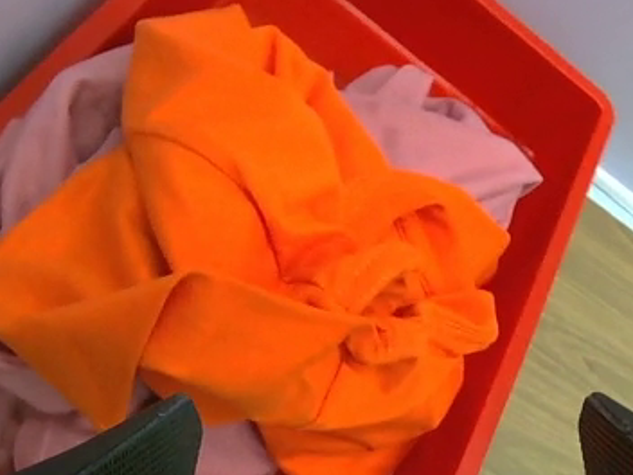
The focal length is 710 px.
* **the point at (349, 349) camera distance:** 10.6 inches
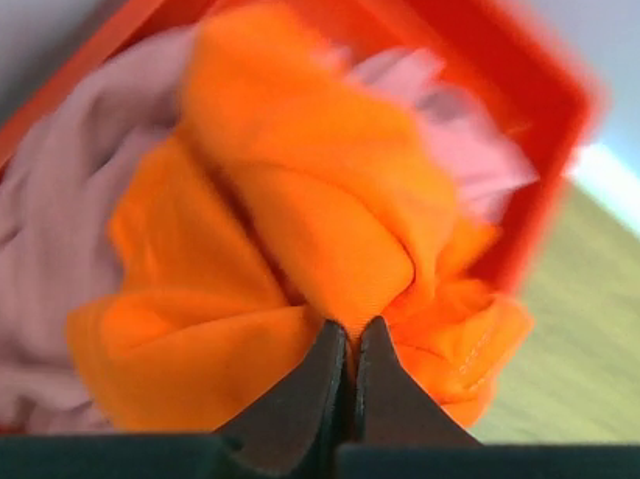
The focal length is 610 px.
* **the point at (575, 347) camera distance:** 20.0 inches
